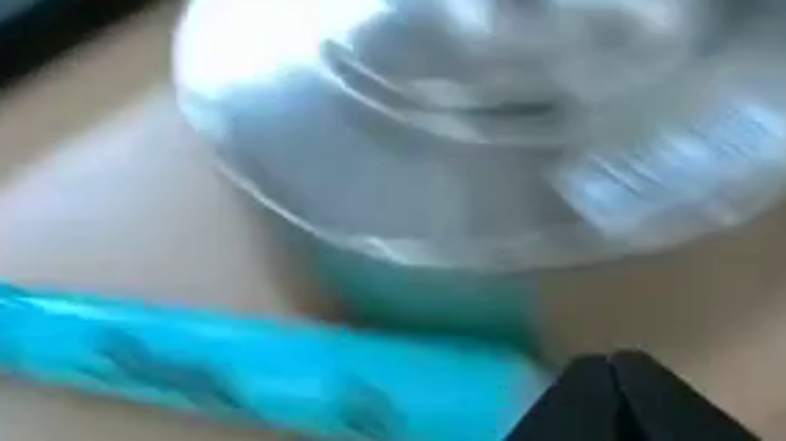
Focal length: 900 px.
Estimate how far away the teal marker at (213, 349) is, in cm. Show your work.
Real span: about 1.6 cm
Endpoints: (203, 412), (220, 314)
Apparent span = sqrt((220 - 203)^2 + (412 - 314)^2) = 99 px
Distance from the camera = focal length * real span / apparent span = 900 * 1.6 / 99 = 14.5 cm
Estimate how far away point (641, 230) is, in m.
0.127
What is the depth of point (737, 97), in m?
0.137
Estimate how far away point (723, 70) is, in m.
0.139
